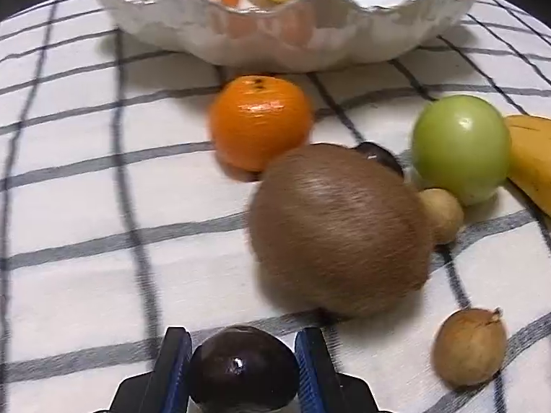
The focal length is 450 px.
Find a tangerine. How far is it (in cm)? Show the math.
Position in the image: (261, 122)
Edges: (214, 149), (301, 89)
Apparent size = √((301 - 214)² + (149 - 89)²) = 106 px
Physical size ≈ 4.7 cm
Depth = focal length · physical size / apparent size = 450 · 4.7 / 106 = 20.0 cm
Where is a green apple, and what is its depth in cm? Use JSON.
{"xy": [461, 147], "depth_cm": 16.3}
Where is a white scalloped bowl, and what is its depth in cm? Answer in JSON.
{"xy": [364, 34], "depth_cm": 20.2}
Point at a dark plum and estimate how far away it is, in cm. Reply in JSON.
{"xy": [243, 371], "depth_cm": 10.0}
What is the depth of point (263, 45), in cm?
21.1
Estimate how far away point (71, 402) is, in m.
0.137
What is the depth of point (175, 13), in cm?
19.8
